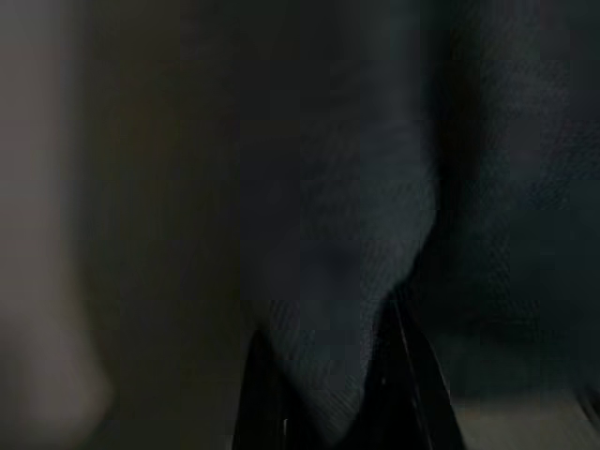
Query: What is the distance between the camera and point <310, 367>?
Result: 6.5cm
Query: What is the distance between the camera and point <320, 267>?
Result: 6.6cm
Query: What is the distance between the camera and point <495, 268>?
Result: 7.7cm
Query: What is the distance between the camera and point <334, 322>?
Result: 6.6cm
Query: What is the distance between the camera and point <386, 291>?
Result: 6.9cm
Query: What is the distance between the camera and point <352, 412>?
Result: 6.6cm
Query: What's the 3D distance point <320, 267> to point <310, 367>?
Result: 1.7cm
